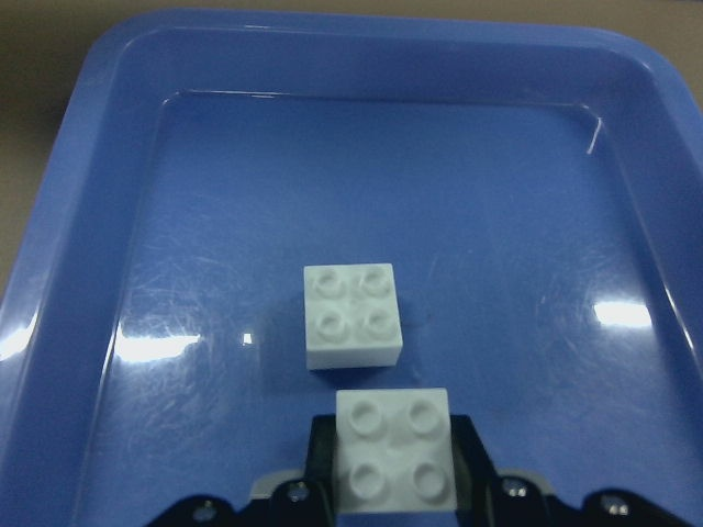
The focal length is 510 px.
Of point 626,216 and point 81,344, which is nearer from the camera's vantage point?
point 81,344

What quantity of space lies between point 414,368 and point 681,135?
0.154 m

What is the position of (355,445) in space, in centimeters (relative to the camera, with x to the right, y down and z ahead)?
(-0.1, 5.0, 13.8)

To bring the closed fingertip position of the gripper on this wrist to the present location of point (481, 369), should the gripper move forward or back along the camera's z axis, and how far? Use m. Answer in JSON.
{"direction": "forward", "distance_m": 0.025}

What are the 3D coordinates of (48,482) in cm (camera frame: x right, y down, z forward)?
(-9.1, 6.5, 14.8)

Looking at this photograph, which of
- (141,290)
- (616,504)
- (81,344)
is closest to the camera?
(616,504)

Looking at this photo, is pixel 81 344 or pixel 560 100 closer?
pixel 81 344

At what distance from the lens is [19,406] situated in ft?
0.464

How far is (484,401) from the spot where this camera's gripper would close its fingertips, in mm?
40

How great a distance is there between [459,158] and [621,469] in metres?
0.141

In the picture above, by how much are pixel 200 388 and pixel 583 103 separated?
0.743 ft

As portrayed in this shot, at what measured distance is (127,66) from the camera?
218 mm

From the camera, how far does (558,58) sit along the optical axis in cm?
24.4

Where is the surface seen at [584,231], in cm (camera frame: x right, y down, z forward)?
(9.9, -1.3, 22.1)

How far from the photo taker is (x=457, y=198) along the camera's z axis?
225 millimetres

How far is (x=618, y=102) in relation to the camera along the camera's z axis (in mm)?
248

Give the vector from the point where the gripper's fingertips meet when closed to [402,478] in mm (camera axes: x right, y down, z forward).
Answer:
(1, -2, -25)

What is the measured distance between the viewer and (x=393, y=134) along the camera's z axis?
242mm

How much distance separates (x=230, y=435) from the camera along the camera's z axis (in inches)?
6.59

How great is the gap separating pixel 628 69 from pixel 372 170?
5.26 inches

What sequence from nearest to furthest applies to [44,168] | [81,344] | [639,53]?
1. [81,344]
2. [44,168]
3. [639,53]

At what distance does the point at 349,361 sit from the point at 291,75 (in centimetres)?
14.4

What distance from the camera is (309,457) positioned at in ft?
0.433

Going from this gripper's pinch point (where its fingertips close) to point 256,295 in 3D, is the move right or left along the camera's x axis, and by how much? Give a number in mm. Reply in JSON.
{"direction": "left", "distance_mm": 50}

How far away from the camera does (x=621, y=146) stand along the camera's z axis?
244 millimetres

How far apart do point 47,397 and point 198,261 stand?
0.070 meters

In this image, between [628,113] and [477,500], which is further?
[628,113]
